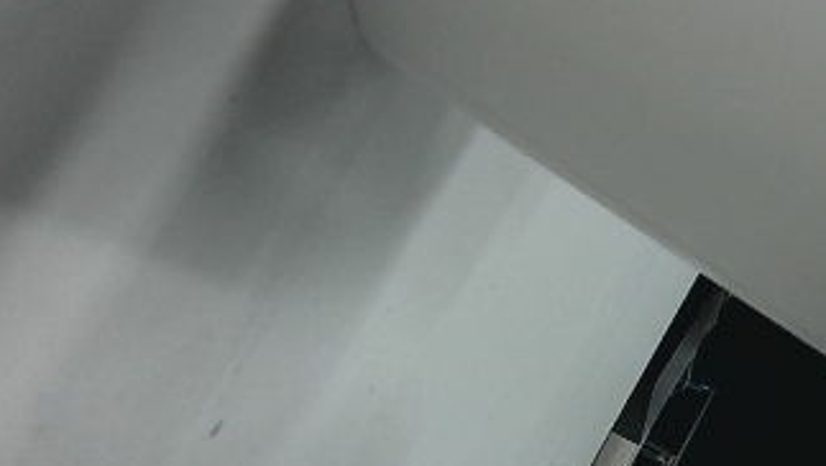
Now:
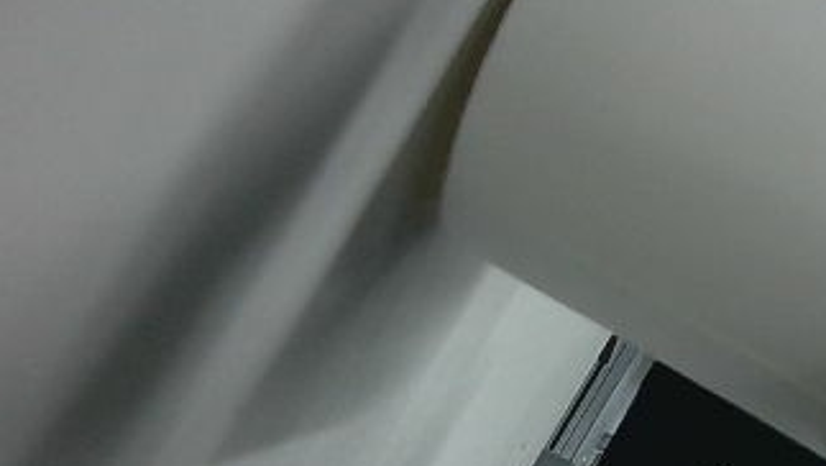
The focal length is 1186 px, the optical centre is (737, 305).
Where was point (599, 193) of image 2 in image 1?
out of view
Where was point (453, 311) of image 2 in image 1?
[451, 176]
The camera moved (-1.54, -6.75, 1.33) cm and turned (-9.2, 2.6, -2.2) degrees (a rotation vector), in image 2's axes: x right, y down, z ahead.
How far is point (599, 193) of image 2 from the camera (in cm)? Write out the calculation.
Match in image 1: out of view, so can't triangulate
Depth ≈ 13.7 cm
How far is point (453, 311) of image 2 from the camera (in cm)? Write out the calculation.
Match in image 1: (451, 176)
Lens distortion: small
Corrected for the turn = (451, 176) rotated by (9.2, -2.6, 2.2) degrees = (392, -37)
Disparity in y = -37 - 311 = -348 px
Pixels from centre = -37 - 305 = -342 px
Depth = (focal length * move down - pixels from centre * move ahead) / disparity = (1186 * (-6.75) - (-342) * 1.33) / (-348) = (-8005.5 - (-454.86)) / (-348) = -7550.64 / (-348) = 21.7 cm
